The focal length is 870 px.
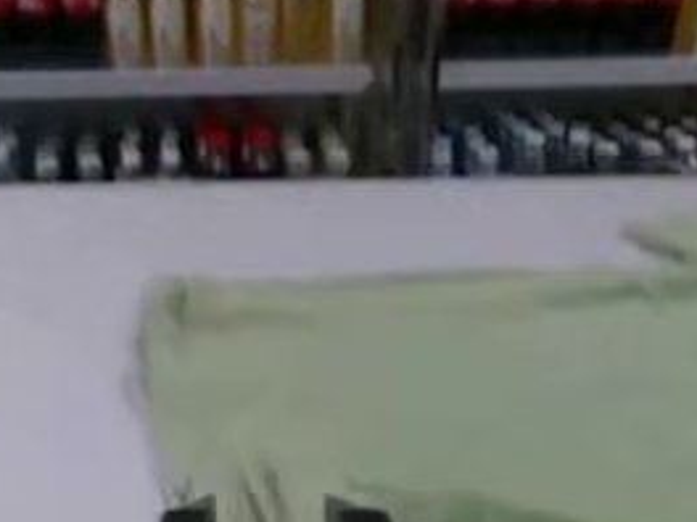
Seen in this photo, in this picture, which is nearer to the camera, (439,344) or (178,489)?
(178,489)

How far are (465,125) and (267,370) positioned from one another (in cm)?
135.0

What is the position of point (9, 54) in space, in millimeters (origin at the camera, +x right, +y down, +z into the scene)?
(-551, -336, 1362)

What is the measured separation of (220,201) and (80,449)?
304 millimetres

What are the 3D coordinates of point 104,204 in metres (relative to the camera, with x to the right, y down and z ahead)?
(-0.182, -0.042, 0.627)

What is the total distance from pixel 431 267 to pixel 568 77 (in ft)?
3.501

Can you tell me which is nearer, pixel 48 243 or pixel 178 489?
pixel 178 489

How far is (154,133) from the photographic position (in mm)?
1616

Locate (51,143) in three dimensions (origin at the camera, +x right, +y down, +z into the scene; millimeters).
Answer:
(-537, -212, 1520)

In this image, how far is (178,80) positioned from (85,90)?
15.2cm

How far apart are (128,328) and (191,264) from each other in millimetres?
87

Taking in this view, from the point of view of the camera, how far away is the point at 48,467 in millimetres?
356

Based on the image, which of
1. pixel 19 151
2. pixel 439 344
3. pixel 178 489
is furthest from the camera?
pixel 19 151

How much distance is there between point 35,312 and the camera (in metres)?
0.477

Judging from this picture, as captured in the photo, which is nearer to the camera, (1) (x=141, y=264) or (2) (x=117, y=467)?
(2) (x=117, y=467)

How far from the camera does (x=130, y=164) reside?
145.8 cm

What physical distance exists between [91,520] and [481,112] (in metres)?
1.531

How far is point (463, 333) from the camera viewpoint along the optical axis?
1.587 feet

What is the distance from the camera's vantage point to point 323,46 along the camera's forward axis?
146.8 centimetres

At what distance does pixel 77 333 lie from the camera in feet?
1.507

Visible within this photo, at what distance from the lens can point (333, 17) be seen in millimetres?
1451

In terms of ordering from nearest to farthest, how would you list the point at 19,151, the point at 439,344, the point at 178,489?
the point at 178,489, the point at 439,344, the point at 19,151

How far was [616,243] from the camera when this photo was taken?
62.6cm
